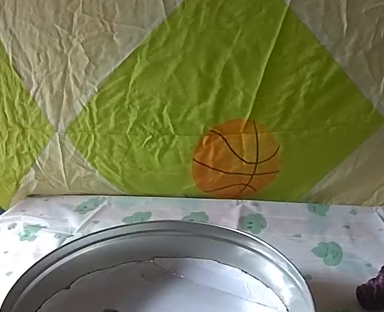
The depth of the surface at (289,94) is 49.1 centimeters.
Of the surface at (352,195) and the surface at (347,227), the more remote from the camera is the surface at (352,195).
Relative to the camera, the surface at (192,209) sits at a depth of 55.9 centimeters.
